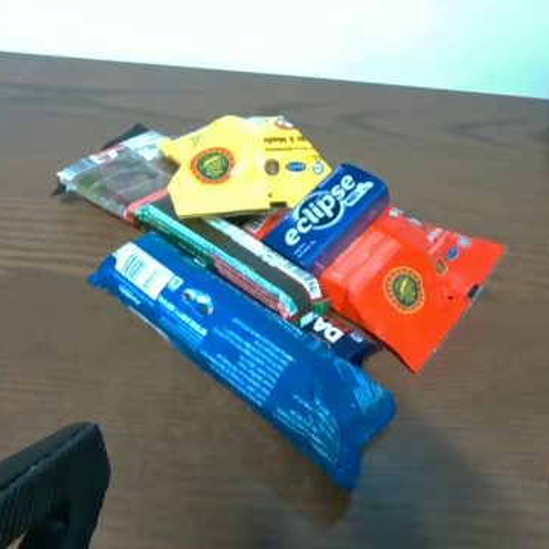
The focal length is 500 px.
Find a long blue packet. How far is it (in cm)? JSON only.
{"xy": [243, 359], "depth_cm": 23.7}
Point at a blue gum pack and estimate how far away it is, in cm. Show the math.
Position in the image: (324, 206)
Edges: (307, 195), (352, 240)
Size in the image = sqrt((352 - 307)**2 + (240 - 195)**2) = 64 px
Physical size ~ 3.9 cm
Depth = focal length * physical size / size in the image = 500 * 3.9 / 64 = 30.5 cm
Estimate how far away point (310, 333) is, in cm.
27.4
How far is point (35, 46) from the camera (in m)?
0.572
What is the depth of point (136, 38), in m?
0.572
